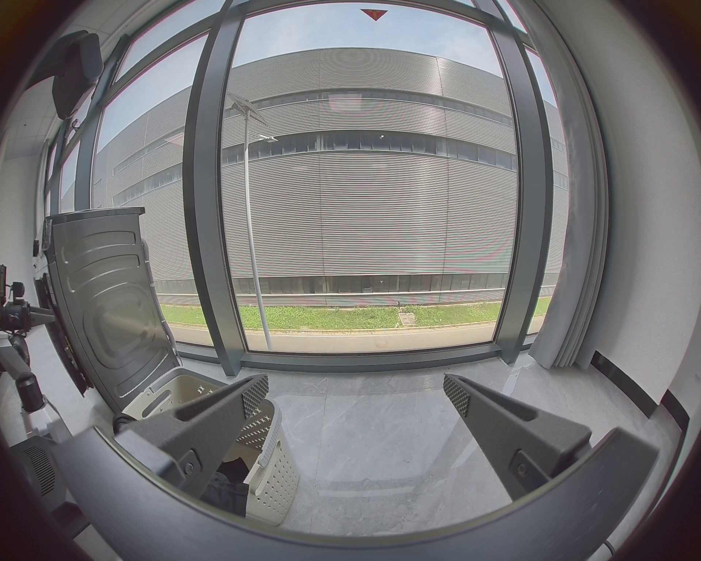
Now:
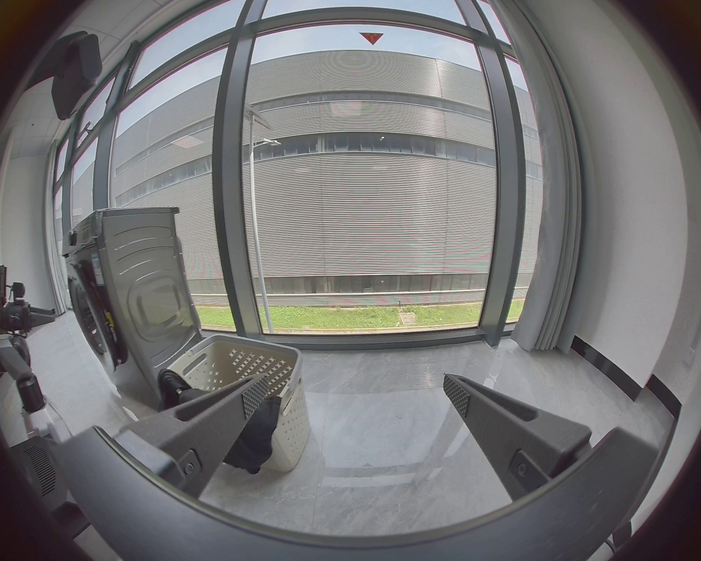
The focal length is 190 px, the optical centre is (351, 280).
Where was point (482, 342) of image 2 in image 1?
[497, 359]
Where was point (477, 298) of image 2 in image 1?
[493, 309]
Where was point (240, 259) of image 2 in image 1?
[217, 267]
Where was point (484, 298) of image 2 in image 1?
[499, 308]
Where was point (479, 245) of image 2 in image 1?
[499, 250]
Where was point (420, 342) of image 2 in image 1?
[429, 361]
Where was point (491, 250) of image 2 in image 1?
[511, 255]
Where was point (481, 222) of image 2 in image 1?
[501, 223]
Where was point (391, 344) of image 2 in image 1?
[397, 365]
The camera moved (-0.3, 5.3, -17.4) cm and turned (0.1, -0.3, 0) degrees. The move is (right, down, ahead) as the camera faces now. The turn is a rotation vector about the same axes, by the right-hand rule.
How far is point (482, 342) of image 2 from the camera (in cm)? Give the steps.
Same point in image 1: (497, 359)
Lens distortion: too large to triangulate
Estimated depth: about 102.6 cm
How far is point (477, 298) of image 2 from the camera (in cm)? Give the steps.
Same point in image 1: (493, 309)
Lens distortion: too large to triangulate
Estimated depth: about 106.8 cm
